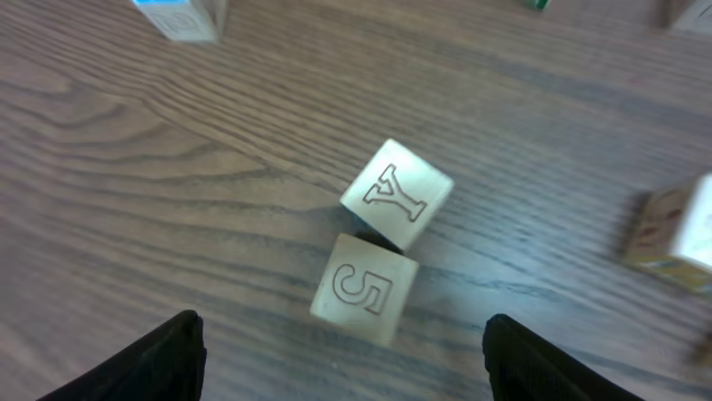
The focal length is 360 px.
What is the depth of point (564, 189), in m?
0.152
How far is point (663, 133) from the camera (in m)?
0.151
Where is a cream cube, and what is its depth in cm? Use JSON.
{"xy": [369, 274], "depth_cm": 12.6}
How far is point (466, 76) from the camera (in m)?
0.170
